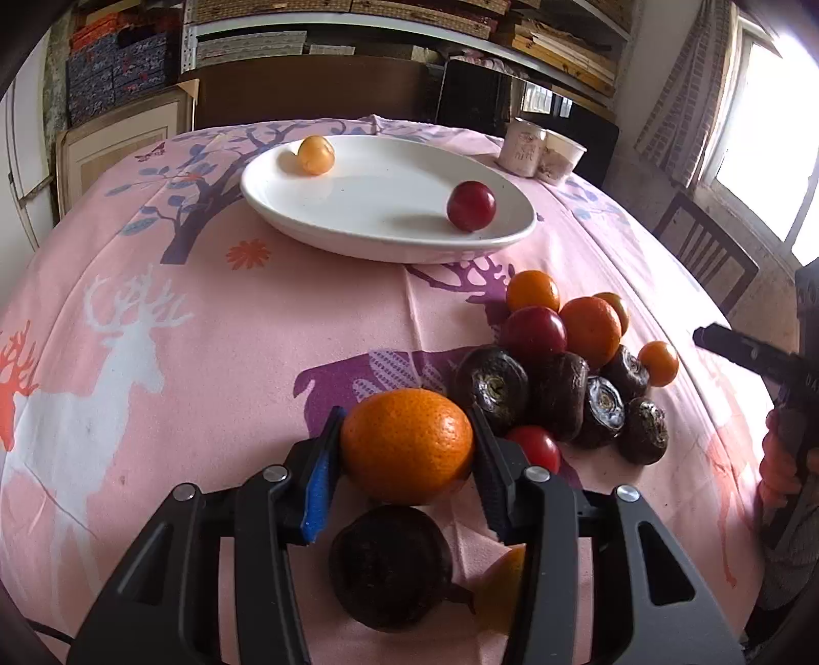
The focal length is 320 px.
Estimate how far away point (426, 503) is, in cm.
9.3
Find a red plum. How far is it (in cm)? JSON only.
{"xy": [472, 206], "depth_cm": 23.2}
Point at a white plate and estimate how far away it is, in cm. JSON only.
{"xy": [358, 235], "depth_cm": 16.0}
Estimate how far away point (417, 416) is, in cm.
9.4
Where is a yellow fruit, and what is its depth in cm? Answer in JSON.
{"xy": [315, 155], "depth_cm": 25.6}
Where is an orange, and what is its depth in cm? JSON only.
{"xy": [407, 444], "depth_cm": 8.7}
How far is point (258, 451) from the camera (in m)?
0.116
